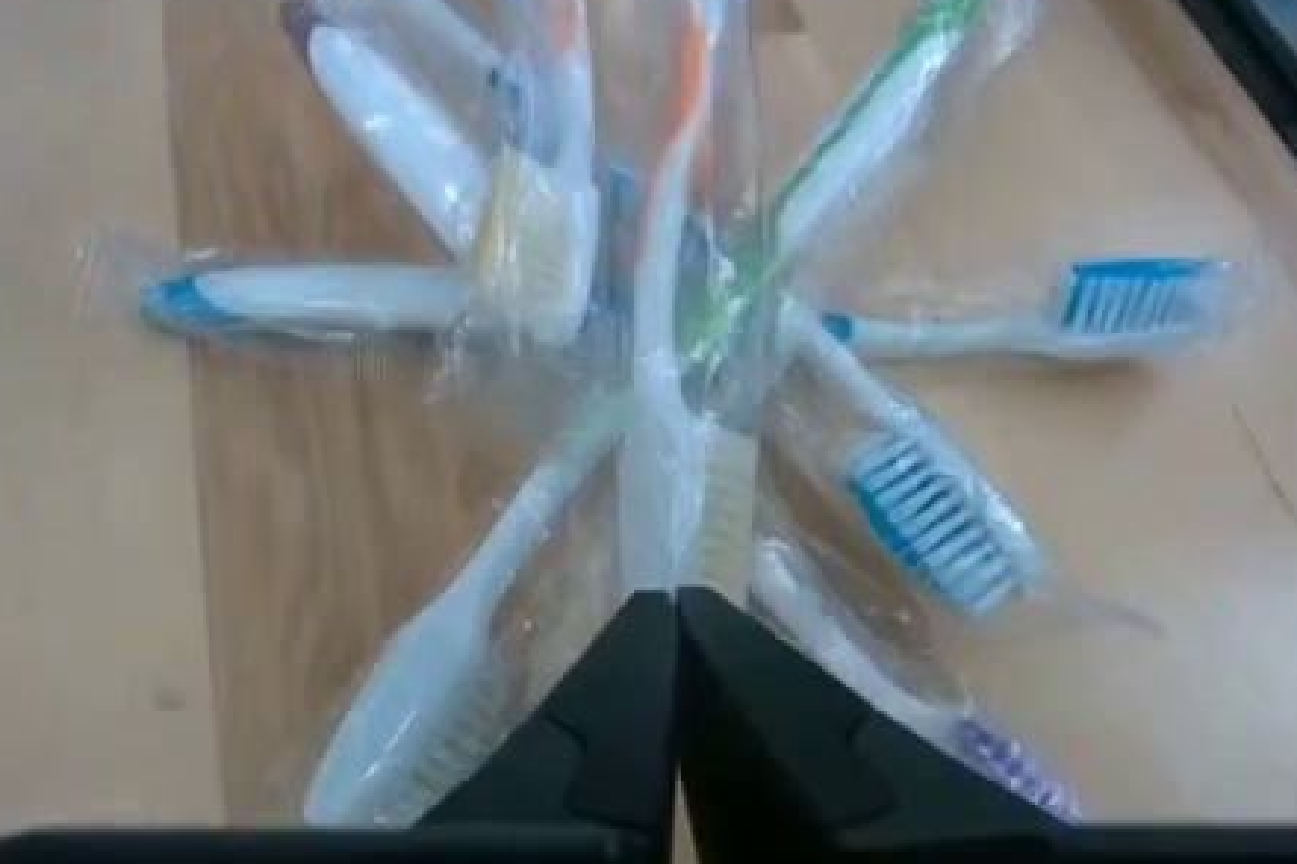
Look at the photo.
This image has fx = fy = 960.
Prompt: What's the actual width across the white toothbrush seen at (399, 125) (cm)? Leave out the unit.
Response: 1.3

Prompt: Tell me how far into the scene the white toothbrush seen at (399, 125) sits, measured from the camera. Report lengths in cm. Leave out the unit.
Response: 15.6

